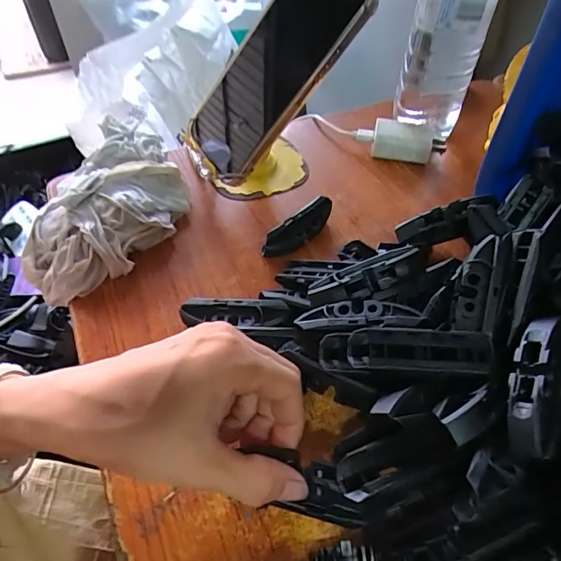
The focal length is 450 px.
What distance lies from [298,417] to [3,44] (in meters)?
2.526

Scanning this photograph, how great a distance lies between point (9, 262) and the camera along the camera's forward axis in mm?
769

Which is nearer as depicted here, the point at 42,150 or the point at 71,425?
the point at 71,425

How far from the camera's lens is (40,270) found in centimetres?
33.1

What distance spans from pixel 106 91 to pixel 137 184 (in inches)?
15.74

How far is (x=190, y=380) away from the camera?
0.604ft

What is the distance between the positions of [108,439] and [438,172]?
0.378 m

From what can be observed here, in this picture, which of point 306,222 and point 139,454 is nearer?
point 139,454

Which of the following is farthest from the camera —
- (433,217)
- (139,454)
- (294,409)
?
(433,217)

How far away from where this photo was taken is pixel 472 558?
192mm

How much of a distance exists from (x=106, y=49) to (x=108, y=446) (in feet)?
2.168

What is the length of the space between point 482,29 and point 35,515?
1.838 feet

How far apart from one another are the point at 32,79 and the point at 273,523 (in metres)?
2.045

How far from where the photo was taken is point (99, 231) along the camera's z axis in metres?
0.324

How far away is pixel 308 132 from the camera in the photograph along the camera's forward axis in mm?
453

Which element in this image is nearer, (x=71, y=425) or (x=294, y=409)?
(x=71, y=425)

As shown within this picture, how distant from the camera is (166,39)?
2.228ft

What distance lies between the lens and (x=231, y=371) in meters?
0.189

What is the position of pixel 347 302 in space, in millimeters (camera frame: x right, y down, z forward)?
(39, 13, 261)

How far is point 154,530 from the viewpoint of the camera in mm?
226

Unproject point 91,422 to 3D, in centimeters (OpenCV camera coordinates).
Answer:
(-7.5, 5.6, 17.8)

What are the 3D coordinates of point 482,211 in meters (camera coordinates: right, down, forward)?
(0.124, -0.043, 0.275)

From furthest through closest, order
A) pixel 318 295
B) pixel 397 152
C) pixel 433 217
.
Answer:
pixel 397 152
pixel 433 217
pixel 318 295
